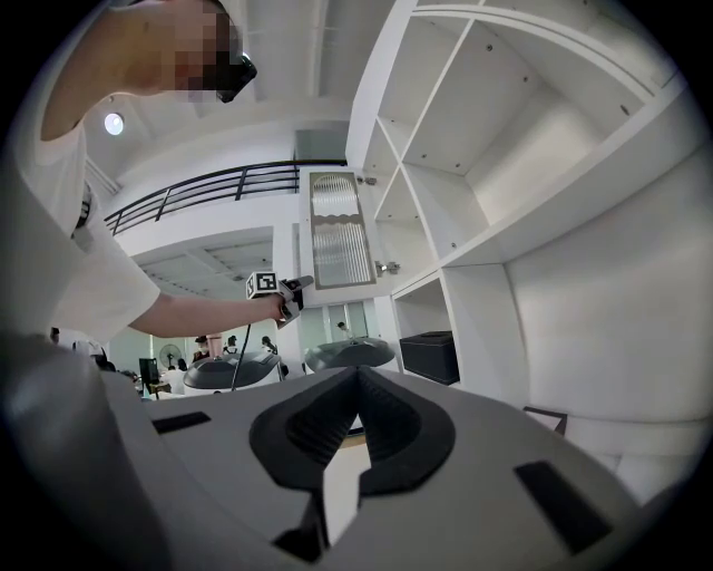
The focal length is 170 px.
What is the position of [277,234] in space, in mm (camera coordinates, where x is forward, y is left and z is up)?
(1692, 877, 533)

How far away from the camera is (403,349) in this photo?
18.96 inches

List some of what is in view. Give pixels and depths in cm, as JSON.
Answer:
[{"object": "door", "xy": [332, 230], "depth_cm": 62.8}]

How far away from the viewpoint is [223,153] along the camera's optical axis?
2.31 metres

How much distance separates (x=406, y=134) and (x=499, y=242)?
528 mm

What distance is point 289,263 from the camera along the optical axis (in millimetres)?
1640

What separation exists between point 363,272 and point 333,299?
144mm

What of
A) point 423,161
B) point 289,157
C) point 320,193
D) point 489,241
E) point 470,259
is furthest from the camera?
point 289,157

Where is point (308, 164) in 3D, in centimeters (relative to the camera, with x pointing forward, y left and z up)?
(228.3, 79.8, 189.2)

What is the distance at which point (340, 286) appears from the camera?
22.51 inches

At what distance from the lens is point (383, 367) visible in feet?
2.69

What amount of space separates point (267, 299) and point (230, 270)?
345.0 cm

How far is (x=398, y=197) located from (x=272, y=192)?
230.5cm

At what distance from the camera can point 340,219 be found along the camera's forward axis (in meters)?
0.65

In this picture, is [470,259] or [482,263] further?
[482,263]

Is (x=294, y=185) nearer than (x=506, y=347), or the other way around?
(x=506, y=347)

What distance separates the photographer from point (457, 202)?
404 mm

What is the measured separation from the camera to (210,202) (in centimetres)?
185.7
